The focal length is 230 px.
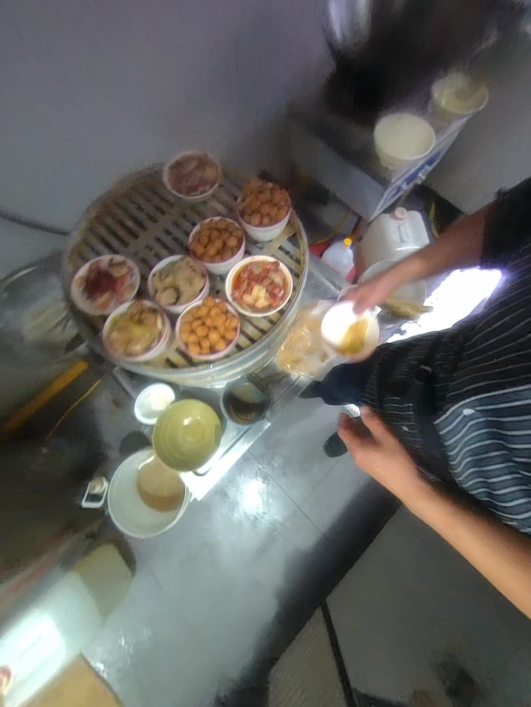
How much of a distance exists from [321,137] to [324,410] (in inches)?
52.42

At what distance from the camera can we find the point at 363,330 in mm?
548

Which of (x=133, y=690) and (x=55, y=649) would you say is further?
(x=133, y=690)

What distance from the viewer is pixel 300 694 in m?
0.760

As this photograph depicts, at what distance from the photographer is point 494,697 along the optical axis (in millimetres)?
483

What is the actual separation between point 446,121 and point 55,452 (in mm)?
2331

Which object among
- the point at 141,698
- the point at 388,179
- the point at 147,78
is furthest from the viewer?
the point at 141,698

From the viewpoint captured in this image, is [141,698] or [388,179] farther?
[141,698]

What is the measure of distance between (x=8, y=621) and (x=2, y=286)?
49.64 inches

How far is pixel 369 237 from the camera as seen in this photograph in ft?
3.952

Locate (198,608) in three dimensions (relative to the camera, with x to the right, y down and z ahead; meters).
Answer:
(-0.333, 1.260, 1.118)

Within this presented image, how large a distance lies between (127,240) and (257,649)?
69.22 inches

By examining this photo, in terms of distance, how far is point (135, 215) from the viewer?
628mm

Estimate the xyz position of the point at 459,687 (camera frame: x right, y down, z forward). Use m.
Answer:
(0.450, 0.773, 0.523)

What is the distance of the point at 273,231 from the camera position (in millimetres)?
549

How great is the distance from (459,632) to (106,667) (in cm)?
149.3

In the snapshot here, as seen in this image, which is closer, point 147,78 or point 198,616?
point 147,78

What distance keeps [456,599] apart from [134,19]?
146.7cm

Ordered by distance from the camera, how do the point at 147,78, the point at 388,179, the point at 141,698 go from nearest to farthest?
the point at 147,78, the point at 388,179, the point at 141,698

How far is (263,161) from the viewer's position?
1042mm

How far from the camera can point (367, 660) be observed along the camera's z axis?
2.286 ft

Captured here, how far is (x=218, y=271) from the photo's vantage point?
1.778 ft

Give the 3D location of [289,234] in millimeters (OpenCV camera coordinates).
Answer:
(64, -319, 603)
